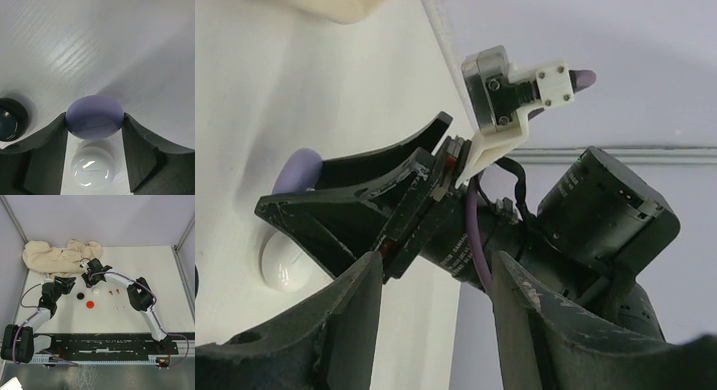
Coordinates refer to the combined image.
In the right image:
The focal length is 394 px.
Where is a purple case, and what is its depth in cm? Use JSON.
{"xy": [300, 170], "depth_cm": 26.6}
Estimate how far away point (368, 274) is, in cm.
12.0
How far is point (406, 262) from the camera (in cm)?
23.8
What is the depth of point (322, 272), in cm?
36.3
